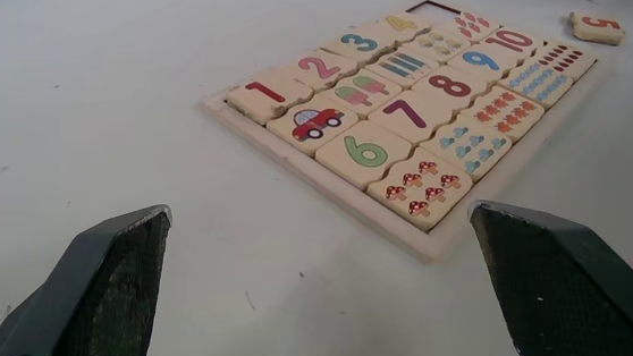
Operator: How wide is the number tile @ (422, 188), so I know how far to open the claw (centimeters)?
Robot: 2.7 centimeters
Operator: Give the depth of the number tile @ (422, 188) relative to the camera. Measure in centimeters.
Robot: 17.1 centimeters
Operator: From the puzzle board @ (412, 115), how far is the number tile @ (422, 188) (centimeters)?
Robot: 4.7 centimeters
